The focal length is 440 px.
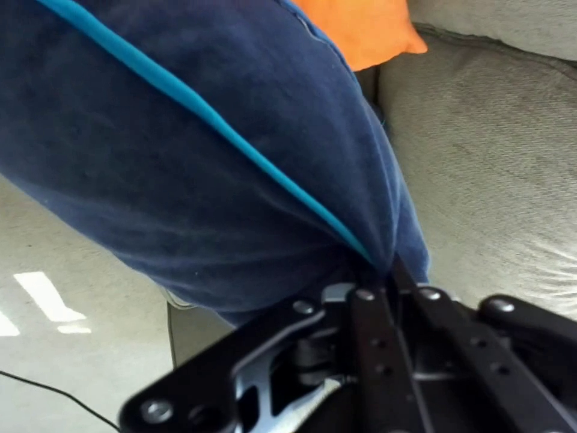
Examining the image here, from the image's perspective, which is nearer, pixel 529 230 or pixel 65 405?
pixel 529 230

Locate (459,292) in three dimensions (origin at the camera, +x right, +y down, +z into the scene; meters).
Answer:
(0.310, 0.138, 0.794)

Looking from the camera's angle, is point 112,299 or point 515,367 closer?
point 515,367

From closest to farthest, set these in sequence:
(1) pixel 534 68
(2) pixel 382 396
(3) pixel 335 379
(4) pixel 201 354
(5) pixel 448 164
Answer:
1. (2) pixel 382 396
2. (4) pixel 201 354
3. (3) pixel 335 379
4. (1) pixel 534 68
5. (5) pixel 448 164

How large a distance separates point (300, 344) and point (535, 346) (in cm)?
5.8

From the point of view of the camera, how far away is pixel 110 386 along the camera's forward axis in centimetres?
199.1

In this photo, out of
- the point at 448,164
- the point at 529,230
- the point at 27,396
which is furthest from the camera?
the point at 27,396

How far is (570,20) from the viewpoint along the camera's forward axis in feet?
1.56

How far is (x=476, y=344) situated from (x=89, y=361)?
2047mm

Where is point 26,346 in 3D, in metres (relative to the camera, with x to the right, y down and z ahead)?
(-1.017, 0.505, 1.728)

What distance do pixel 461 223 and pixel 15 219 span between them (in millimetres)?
1296

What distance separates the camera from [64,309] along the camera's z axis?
1.64 meters

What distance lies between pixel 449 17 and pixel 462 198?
260 mm

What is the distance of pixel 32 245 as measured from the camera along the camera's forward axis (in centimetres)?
144.1

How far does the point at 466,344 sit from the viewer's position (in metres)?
0.10

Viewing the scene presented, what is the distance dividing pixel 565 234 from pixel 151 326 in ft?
5.17

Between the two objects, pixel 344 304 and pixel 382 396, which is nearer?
pixel 382 396

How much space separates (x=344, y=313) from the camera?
124 millimetres

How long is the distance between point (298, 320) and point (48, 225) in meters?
1.49

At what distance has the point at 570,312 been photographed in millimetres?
690

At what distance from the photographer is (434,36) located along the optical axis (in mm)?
664

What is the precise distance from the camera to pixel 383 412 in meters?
0.07

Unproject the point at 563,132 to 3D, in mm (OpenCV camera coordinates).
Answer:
(332, -101, 527)
